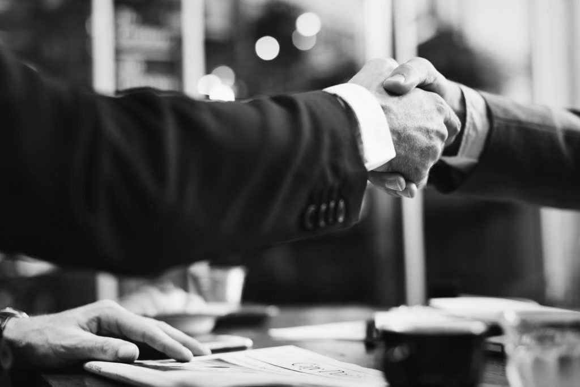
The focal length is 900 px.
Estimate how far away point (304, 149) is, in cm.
69.7
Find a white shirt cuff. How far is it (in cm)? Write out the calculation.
Location: (367, 123)
Edge pixels: (349, 83), (385, 162)
Span in the image = sqrt((385 - 349)**2 + (162 - 83)**2) = 87 px
Physical span ~ 7.3 cm
Distance from the camera = focal length * physical span / span in the image = 900 * 7.3 / 87 = 75.5 cm
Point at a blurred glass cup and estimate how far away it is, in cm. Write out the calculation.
Location: (217, 283)
Edge pixels: (187, 276), (242, 288)
Span in the image = sqrt((242 - 187)**2 + (288 - 276)**2) = 56 px
Physical span ~ 7.3 cm
Distance from the camera = focal length * physical span / span in the image = 900 * 7.3 / 56 = 117.3 cm
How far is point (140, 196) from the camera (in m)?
0.644
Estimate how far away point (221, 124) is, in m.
0.676
